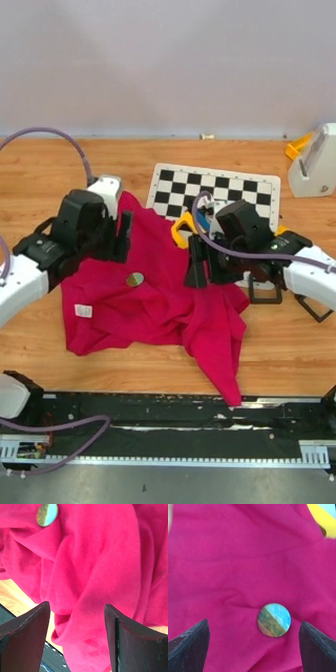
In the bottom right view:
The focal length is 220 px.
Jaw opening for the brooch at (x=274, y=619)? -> around 4 cm
